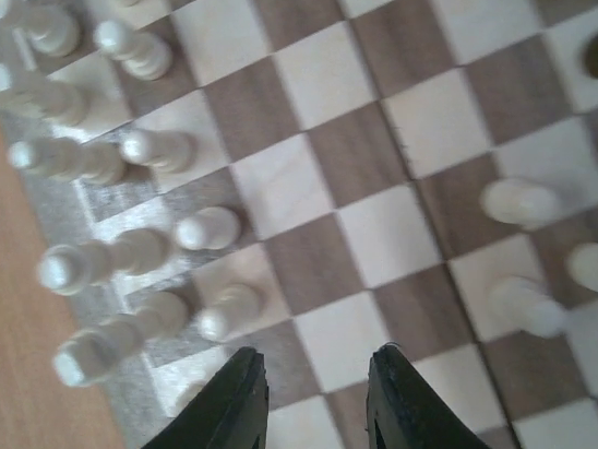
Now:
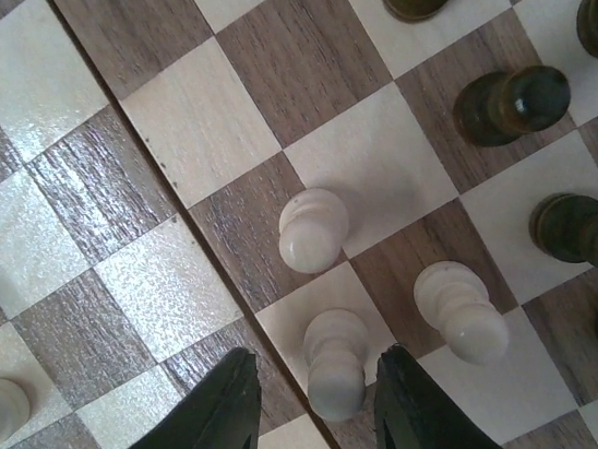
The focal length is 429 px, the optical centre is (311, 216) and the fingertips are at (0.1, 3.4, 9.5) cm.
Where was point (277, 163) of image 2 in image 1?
[487, 157]
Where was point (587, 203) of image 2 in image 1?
out of view
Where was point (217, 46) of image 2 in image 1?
[460, 73]
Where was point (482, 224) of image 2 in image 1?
out of view
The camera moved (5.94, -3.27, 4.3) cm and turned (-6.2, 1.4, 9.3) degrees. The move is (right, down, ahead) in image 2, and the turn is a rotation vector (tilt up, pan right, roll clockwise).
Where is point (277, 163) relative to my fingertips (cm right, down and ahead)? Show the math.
Match in image 1: (487, 157)
Lens distortion: small
Without the rotation = (487, 157) rotated by (6.2, -1.4, -9.3) degrees = (463, 82)
Parallax in x = 463 - 277 = 186 px
Pixels from centre = 463 - 311 = 152 px
Depth = (focal length * move right - pixels from centre * move ahead) / parallax = (429 * 5.94 - 152 * 4.3) / 186 = (2548.26 - 653.6) / 186 = 1894.66 / 186 = 10.2 cm
Right of the camera = (x - centre x) * depth / focal length = (277 - 311) * 10.2 / 429 = -0.8 cm
Down from the camera = (y - centre y) * depth / focal length = (163 - 216) * 10.2 / 429 = -1.3 cm
From the fingertips = (right, down, depth) - fingertips = (-0.8, -1.3, 10.2) - (0.1, 3.4, 9.5) = (-0.9, -4.7, 0.7) cm
Between the fingers? no
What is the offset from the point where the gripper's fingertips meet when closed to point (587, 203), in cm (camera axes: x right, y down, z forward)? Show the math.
Match in image 1: out of view, so can't triangulate
Depth by eye ~ 8.9 cm
Right of the camera = (x - centre x) * depth / focal length = (587 - 311) * 8.9 / 429 = 5.7 cm
Down from the camera = (y - centre y) * depth / focal length = (203 - 216) * 8.9 / 429 = -0.3 cm
From the fingertips = (right, down, depth) - fingertips = (5.7, -0.3, 8.9) - (0.1, 3.4, 9.5) = (5.6, -3.7, -0.6) cm
Between the fingers? no
